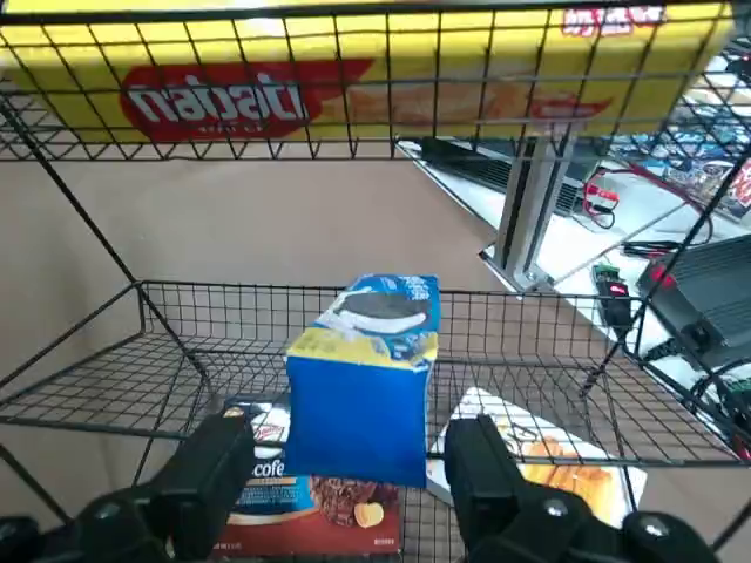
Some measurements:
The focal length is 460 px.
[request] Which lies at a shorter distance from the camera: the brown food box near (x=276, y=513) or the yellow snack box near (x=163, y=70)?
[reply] The yellow snack box
